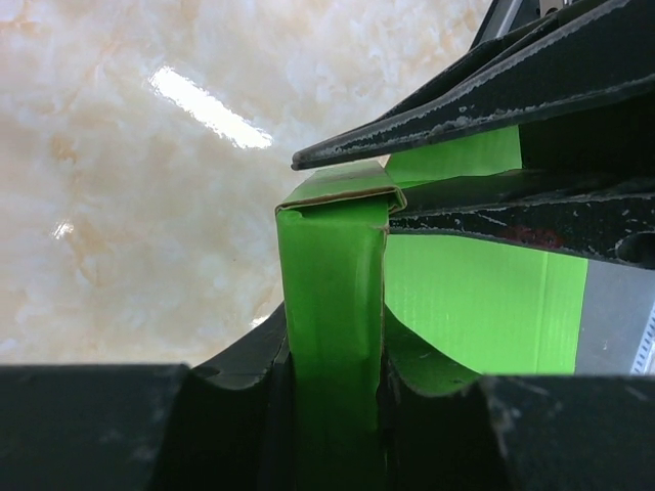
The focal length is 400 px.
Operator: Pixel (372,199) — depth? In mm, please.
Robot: About 92 mm
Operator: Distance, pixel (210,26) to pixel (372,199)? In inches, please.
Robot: About 8 in
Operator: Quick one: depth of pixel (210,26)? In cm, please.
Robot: About 24 cm
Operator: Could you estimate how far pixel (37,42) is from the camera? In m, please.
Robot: About 0.20 m
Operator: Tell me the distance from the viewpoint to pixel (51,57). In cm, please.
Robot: About 20 cm
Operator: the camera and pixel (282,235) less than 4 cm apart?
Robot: Nope
